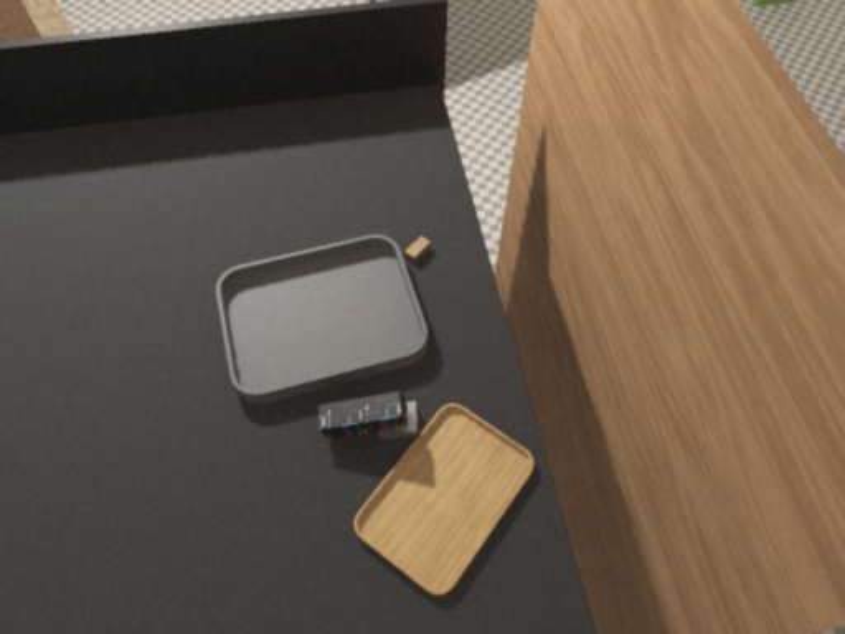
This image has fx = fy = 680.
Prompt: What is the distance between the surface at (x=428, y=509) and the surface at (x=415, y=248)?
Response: 0.464 m

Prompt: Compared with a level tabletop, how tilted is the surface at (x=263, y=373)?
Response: 0 degrees

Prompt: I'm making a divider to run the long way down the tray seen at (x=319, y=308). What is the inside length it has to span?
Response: 0.309 m

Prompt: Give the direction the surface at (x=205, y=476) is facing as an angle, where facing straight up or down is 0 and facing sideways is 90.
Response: 0 degrees

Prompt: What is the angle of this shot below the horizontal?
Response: 58 degrees

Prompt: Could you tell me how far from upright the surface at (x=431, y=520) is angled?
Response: 90 degrees

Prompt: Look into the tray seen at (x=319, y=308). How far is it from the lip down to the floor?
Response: 0.028 m

